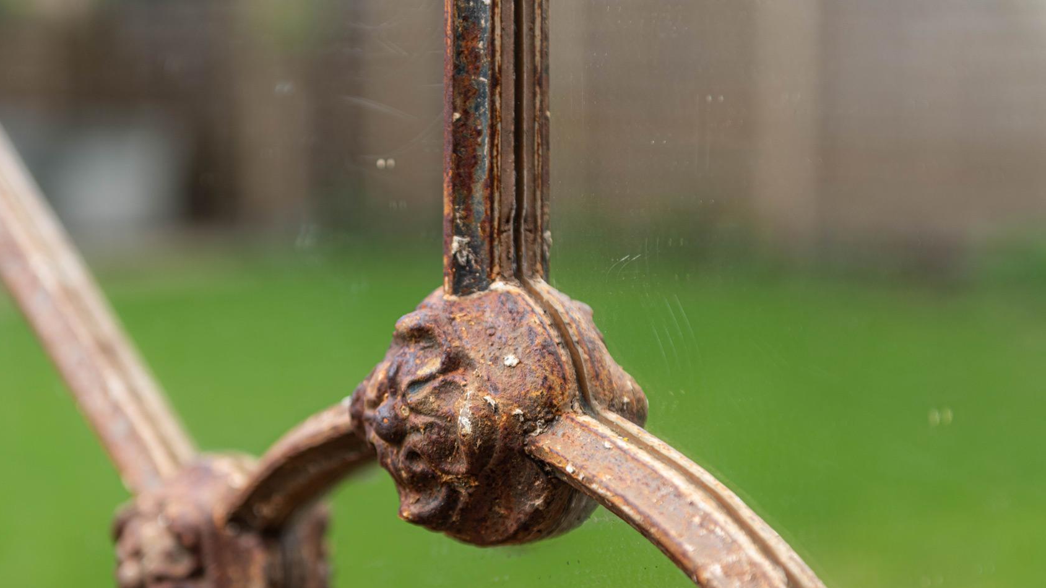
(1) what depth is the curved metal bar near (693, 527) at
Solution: 40 centimetres
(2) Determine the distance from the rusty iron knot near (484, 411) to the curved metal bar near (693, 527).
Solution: 5 centimetres
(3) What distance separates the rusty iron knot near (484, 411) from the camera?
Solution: 43 centimetres
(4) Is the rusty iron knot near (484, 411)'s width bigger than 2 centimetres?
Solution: yep
